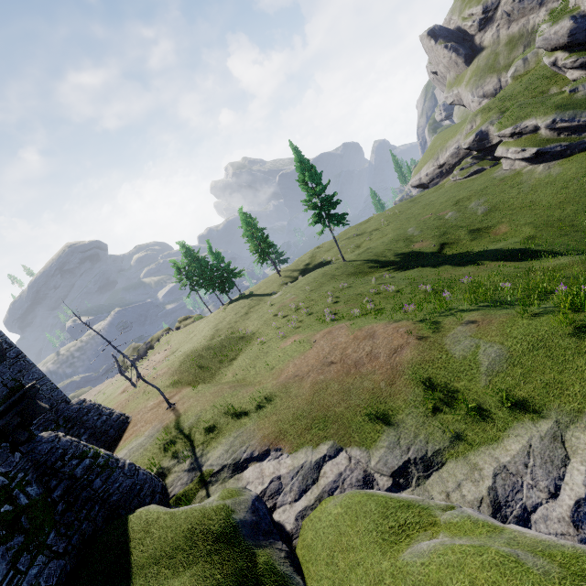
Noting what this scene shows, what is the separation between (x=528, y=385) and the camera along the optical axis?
9109mm

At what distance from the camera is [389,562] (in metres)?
6.23

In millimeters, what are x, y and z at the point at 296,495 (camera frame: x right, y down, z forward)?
(110, 6960, 10055)

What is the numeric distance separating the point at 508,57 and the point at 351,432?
234ft

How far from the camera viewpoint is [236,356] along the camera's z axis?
24.8 m

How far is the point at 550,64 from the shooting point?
112 feet

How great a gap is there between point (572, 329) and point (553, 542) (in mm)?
6981

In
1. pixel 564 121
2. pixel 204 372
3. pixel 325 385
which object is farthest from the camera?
pixel 564 121

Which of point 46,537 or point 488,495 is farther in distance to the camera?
point 46,537

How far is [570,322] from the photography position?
9547 mm

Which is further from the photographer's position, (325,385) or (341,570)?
(325,385)

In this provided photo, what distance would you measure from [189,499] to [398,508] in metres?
8.21

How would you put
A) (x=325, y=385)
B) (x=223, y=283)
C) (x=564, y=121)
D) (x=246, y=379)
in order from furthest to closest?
(x=223, y=283), (x=564, y=121), (x=246, y=379), (x=325, y=385)

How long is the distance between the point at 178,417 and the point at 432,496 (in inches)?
534

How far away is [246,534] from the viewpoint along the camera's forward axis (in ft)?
27.8

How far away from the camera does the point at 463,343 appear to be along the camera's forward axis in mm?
11477

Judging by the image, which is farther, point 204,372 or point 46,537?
point 204,372

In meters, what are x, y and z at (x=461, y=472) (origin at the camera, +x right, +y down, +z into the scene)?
(4.95, 5.30, 8.62)

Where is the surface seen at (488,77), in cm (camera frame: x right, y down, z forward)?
(3603, -3974, 5400)

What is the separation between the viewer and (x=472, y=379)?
1032 cm

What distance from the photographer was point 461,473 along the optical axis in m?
8.60

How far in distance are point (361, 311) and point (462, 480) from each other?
44.6 ft

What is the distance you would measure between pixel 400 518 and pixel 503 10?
7863cm
